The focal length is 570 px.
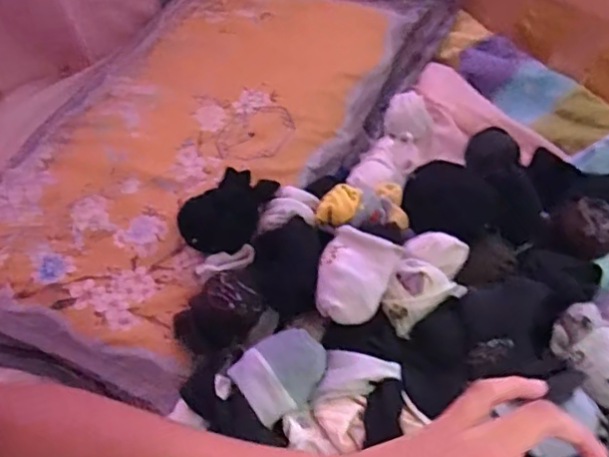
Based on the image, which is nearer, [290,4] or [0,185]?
[0,185]

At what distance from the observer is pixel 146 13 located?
110.0 centimetres

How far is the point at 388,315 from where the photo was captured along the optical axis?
1.833 feet

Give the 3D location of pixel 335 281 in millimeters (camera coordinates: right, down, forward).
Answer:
(27, 49, 532)

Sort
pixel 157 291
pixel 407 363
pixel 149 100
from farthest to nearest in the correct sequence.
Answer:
pixel 149 100, pixel 157 291, pixel 407 363

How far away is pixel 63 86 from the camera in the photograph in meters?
0.90

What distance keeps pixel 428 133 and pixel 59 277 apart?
51.6 centimetres

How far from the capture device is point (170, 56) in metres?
0.86

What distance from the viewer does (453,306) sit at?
21.66 inches

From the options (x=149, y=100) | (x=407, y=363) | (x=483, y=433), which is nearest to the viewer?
(x=483, y=433)

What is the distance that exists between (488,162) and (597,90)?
25.2 centimetres

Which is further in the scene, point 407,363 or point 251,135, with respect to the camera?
point 251,135

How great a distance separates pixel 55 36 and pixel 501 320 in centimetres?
86.9

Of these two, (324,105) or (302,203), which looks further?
(324,105)

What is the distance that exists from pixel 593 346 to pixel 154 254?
0.44m

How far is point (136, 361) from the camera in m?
0.58

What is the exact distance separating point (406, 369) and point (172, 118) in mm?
466

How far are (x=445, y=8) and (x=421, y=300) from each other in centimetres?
54.0

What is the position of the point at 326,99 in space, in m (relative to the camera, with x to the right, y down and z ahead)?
(0.028, -0.177, 0.800)

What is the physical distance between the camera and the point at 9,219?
682 millimetres

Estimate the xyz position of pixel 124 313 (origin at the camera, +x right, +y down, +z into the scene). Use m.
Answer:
(-0.194, 0.091, 0.600)

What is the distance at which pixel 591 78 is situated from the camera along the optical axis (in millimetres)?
832

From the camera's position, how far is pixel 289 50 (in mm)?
896
